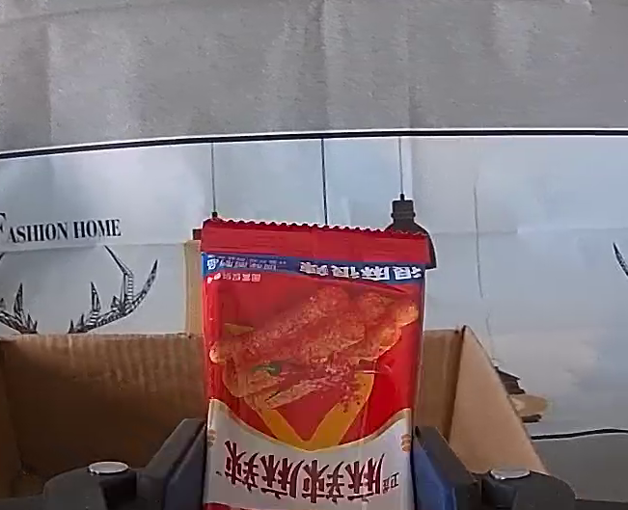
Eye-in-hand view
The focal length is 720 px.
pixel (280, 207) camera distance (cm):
64.3
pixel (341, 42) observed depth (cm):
63.2
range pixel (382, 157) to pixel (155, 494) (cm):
56.6
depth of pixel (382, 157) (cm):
64.3
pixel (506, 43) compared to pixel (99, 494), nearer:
pixel (99, 494)
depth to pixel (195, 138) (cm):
63.7
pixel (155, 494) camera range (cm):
9.7
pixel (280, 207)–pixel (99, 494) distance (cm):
56.1
